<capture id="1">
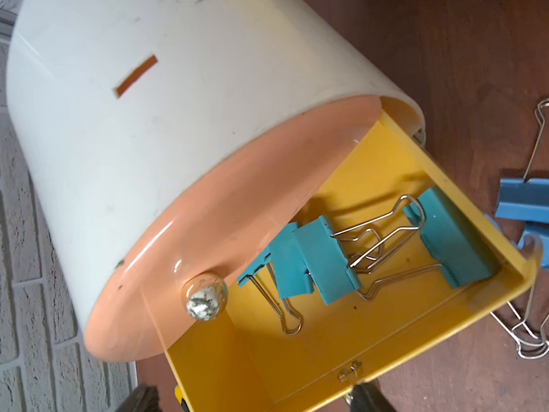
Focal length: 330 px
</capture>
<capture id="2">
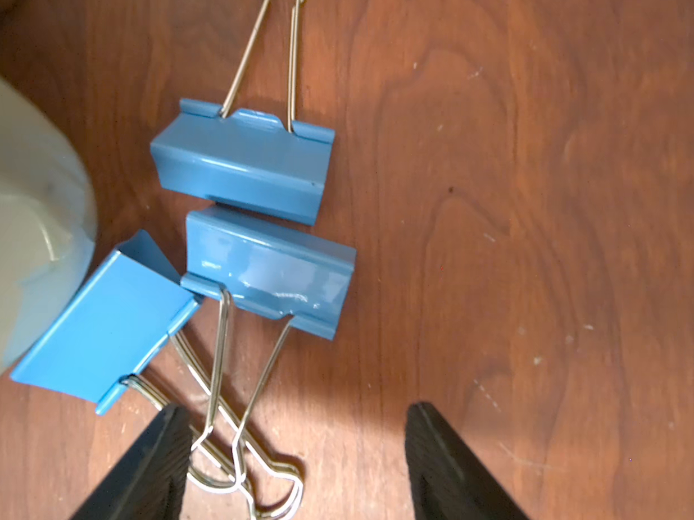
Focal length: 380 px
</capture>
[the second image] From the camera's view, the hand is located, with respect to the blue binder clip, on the right.
